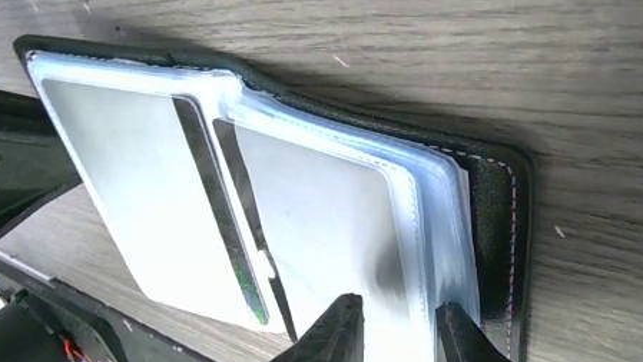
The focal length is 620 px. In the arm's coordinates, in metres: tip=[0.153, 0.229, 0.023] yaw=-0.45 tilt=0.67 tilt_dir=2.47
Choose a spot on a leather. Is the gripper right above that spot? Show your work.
Leather: at (497, 162)
Spot straight below the gripper: (404, 306)
Error right in the picture ≈ 0.017 m
Error up in the picture ≈ 0.045 m
Picture right, in the arm's axes = (cos(yaw), sin(yaw)) = (cos(-0.45), sin(-0.45)) = (0.900, -0.435)
Picture up, in the arm's axes = (-sin(yaw), cos(yaw)) = (0.435, 0.900)
Move = error right × picture right + error up × picture up = 0.017 × (0.900, -0.435) + 0.045 × (0.435, 0.900) = (0.035, 0.033) m
Goal = tip + move = (0.153, 0.229) + (0.035, 0.033) = (0.188, 0.262) m
Length of the move = √(0.035² + 0.033²) = 0.048 m
Lined up (within 0.02 m)? 0.048 ≥ 0.02, so no
